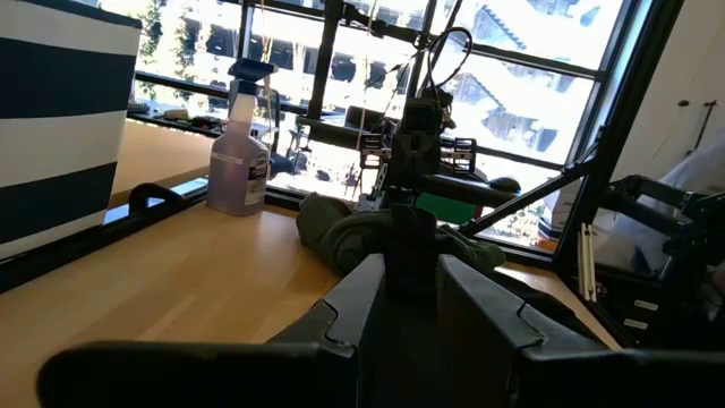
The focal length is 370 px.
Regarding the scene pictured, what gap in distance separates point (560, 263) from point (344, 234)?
0.461 meters

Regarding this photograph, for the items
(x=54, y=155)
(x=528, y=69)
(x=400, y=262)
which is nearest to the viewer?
(x=54, y=155)

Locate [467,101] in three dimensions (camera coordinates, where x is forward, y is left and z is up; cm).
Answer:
(335.6, -93.3, 97.5)

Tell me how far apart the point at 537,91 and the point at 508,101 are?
0.869ft

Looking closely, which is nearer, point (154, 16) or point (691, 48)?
point (691, 48)

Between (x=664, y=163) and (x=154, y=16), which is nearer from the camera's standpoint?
(x=664, y=163)

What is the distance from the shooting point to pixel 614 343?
0.507m

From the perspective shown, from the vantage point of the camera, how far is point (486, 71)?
10.737ft

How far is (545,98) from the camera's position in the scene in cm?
327.9

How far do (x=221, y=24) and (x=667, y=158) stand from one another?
371.9cm

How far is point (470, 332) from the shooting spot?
0.247 ft

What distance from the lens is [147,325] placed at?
34.7 cm

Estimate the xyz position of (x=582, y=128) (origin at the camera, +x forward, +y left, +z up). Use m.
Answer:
(3.286, -1.962, 0.715)

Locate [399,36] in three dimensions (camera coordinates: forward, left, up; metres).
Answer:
(1.209, -0.112, 0.566)

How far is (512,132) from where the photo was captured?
3379 mm

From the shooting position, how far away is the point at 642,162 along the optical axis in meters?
2.530

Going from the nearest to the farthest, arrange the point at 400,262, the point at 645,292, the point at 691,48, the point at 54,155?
the point at 54,155 → the point at 400,262 → the point at 645,292 → the point at 691,48

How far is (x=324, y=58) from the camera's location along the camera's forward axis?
1138mm

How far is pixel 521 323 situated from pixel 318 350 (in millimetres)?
43

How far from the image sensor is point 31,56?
29.9 centimetres

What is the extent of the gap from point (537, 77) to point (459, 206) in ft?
8.754

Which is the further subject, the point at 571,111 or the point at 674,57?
the point at 571,111

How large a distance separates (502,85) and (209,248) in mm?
3336
